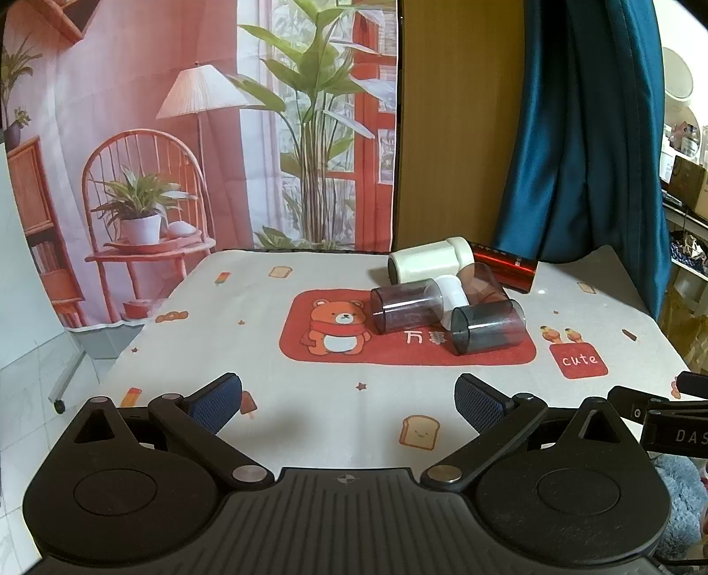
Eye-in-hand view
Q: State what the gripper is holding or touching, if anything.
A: The gripper is open and isn't holding anything.
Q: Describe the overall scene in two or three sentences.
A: A black two-jawed gripper faces a pale table covering printed with cartoon designs, including a bear on a red patch. A group of cylindrical, cup-like objects lies in a pile toward the back of the table. Behind it are a pinkish backdrop showing a chair, lamp and plants, a brown panel and a blue curtain.
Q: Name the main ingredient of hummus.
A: Chickpeas
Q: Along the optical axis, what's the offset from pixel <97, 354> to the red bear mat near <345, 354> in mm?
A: -573 mm
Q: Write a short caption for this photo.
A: Open gripper facing a pile of cups
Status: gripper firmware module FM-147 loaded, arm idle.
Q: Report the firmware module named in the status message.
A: FM-147
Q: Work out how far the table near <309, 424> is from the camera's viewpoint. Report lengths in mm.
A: 337 mm
